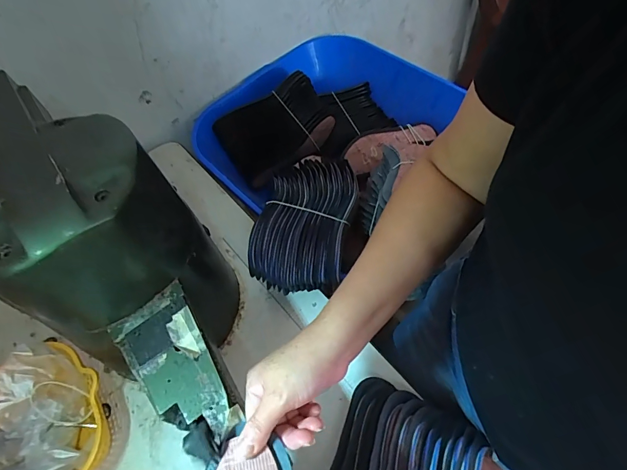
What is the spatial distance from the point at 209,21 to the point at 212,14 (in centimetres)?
1.5

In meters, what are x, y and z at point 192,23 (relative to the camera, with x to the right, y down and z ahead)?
(-0.210, -0.367, 0.659)

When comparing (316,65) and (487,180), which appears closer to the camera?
(487,180)

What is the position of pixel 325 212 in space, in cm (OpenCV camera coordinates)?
(2.0, -3.6, 60.2)

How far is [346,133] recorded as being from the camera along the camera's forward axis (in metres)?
0.910

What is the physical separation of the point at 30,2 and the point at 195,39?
249 millimetres

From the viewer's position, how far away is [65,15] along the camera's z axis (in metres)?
0.607

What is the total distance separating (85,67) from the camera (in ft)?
2.318

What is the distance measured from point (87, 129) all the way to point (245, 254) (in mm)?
328

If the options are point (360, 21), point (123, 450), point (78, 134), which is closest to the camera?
point (78, 134)

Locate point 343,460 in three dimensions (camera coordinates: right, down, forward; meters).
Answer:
(0.034, 0.260, 0.436)

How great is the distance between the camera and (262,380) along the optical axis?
0.328 metres

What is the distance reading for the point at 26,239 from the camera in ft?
1.013

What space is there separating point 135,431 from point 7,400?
163mm

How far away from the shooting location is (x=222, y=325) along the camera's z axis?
57.9 centimetres

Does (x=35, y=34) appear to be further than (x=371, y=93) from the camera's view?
No

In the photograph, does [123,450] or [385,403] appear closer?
[385,403]

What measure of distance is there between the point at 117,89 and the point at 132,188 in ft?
1.759

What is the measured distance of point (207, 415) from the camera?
35.0cm

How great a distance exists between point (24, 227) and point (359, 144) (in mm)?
579

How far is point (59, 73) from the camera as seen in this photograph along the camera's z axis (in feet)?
2.320

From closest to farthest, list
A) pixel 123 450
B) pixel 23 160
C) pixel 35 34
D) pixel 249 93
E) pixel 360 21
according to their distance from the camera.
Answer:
pixel 23 160 → pixel 123 450 → pixel 35 34 → pixel 249 93 → pixel 360 21

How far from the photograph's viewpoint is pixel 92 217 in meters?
0.327
